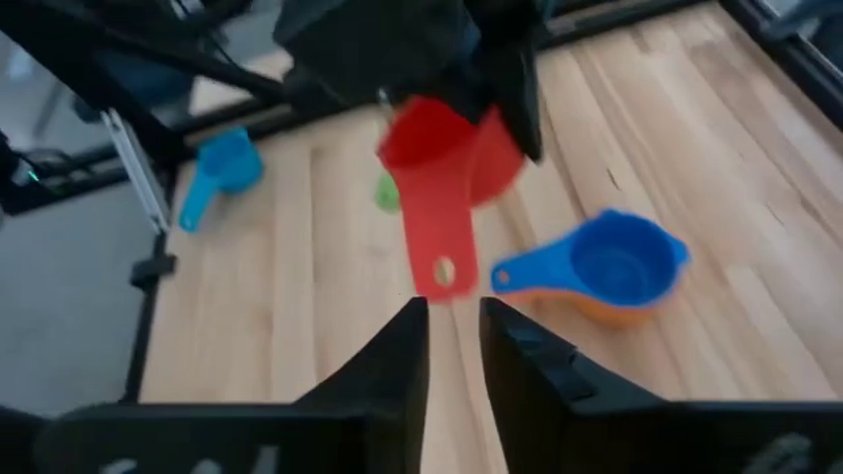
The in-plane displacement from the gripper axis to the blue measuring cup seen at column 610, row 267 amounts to 6.0 inches to the right and 3.7 inches down.
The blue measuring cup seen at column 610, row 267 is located 11.7 inches from the end effector's fingertips.
